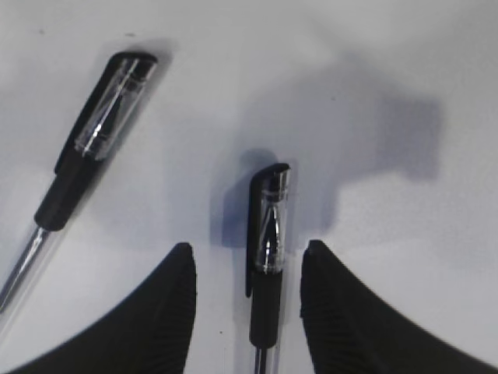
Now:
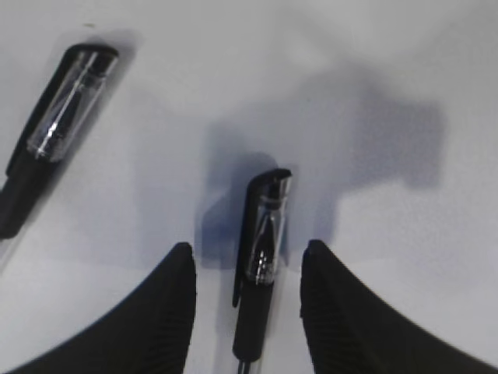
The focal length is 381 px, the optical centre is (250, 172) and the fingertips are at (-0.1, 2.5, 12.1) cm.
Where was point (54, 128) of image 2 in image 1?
[99, 129]
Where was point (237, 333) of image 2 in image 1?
[252, 322]
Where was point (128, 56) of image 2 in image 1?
[166, 61]
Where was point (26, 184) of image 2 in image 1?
[72, 180]
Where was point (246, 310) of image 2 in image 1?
[258, 300]
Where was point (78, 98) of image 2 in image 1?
[120, 102]
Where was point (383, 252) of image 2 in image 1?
[385, 240]
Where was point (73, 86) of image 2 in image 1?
[116, 91]
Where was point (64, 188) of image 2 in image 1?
[106, 183]
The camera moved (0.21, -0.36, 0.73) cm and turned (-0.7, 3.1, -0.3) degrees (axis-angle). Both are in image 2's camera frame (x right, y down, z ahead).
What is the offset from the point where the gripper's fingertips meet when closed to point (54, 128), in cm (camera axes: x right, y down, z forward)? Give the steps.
Match in image 1: (99, 129)
Lens distortion: small, but the point shifts too little to triangulate reliably
Depth by eye ≈ 10.9 cm
Right of the camera = (x − centre x) × depth / focal length = (54 − 250) × 10.9 / 381 = -5.6 cm
Down from the camera = (y − centre y) × depth / focal length = (128 − 172) × 10.9 / 381 = -1.3 cm
Offset = (right, down, depth) − fingertips = (-5.6, -1.3, 10.9) − (-0.1, 2.5, 12.1) = (-5.5, -3.8, -1.2) cm
Between the fingers? no
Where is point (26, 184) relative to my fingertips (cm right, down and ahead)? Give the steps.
Match in image 1: (72, 180)
Lens distortion: small
Corrected for the turn = (72, 180) rotated by (0.7, -3.1, 0.3) degrees = (46, 174)
Parallax in x = 46 − 26 = 20 px
Pixels from centre = 46 − 250 = -204 px
Depth = (focal length × move right − pixels from centre × move ahead) / parallax = (381 × 0.21 − (-204) × 0.73) / 20 = (80.01 − (-148.92)) / 20 = 228.93 / 20 = 11.4 cm
Right of the camera = (x − centre x) × depth / focal length = (26 − 250) × 11.4 / 381 = -6.7 cm
Down from the camera = (y − centre y) × depth / focal length = (184 − 172) × 11.4 / 381 = 0.4 cm
Offset = (right, down, depth) − fingertips = (-6.7, 0.4, 11.4) − (-0.1, 2.5, 12.1) = (-6.6, -2.1, -0.7) cm
Between the fingers? no
